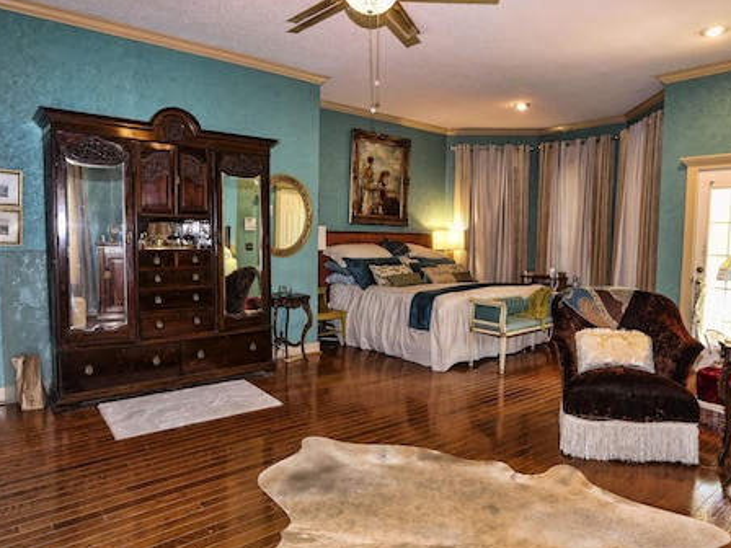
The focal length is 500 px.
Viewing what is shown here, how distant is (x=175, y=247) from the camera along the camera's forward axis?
4329 mm

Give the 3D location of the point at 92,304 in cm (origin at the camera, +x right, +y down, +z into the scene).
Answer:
(-209, 23, 403)

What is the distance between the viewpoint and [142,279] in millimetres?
4179

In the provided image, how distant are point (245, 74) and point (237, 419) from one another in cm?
331

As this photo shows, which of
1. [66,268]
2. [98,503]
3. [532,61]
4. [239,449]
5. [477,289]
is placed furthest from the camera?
[477,289]

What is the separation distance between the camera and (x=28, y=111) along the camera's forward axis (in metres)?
4.03

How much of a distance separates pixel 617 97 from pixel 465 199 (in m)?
2.75

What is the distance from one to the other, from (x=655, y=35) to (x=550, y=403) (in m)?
3.21

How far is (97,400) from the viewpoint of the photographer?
4.06 m

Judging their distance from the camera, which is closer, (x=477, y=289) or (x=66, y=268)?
(x=66, y=268)

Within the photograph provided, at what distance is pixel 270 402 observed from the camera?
13.4 ft

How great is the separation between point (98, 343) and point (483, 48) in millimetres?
4070

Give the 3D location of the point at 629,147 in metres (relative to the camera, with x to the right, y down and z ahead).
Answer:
(3.42, -1.64, 6.24)

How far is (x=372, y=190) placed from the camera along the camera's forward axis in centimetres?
720

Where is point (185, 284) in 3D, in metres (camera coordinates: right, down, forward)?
(-1.51, 0.09, 4.37)

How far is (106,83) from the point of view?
4322 mm

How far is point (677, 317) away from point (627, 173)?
11.4 feet

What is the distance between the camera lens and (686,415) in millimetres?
2888

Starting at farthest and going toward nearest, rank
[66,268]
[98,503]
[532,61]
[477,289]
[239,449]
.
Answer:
1. [477,289]
2. [532,61]
3. [66,268]
4. [239,449]
5. [98,503]

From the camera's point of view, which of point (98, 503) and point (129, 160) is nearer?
point (98, 503)

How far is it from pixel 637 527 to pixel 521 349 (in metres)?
3.66

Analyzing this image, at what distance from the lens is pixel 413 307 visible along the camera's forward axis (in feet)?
17.1

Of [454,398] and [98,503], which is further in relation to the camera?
[454,398]
